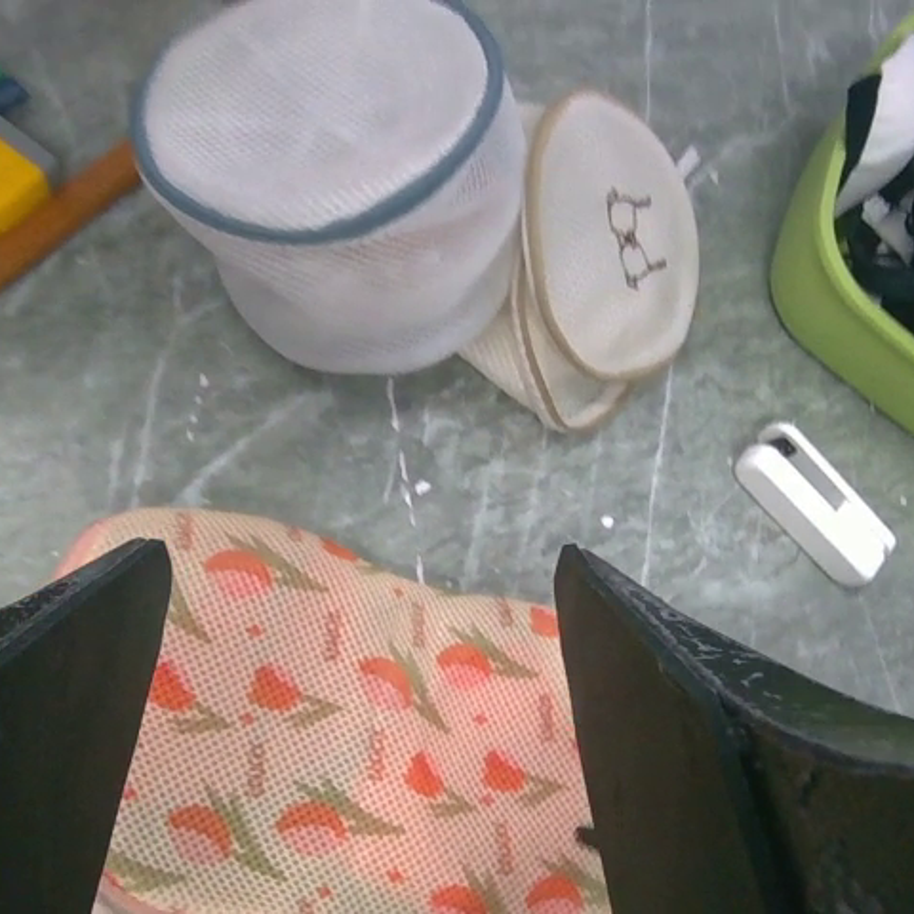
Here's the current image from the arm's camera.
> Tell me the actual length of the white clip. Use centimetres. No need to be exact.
10 centimeters.
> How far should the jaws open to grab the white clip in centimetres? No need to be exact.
4 centimeters.
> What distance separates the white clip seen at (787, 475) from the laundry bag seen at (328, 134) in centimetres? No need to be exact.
32 centimeters.
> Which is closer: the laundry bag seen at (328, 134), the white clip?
The laundry bag.
